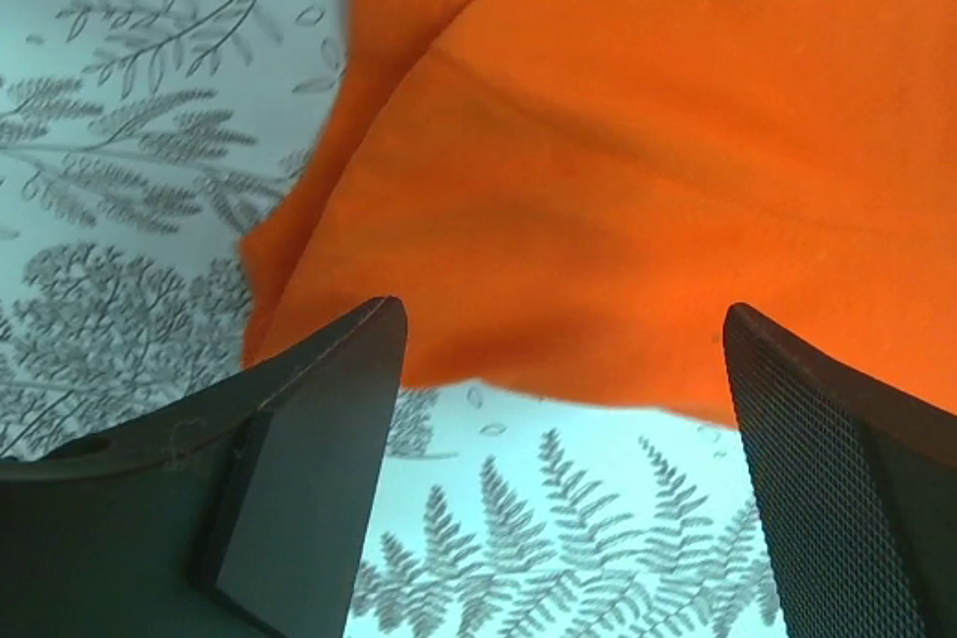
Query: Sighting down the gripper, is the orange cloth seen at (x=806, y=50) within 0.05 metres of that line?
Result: no
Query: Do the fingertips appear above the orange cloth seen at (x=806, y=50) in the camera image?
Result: no
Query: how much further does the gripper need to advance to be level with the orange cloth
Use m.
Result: 0.069
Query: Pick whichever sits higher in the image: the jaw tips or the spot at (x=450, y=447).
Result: the jaw tips
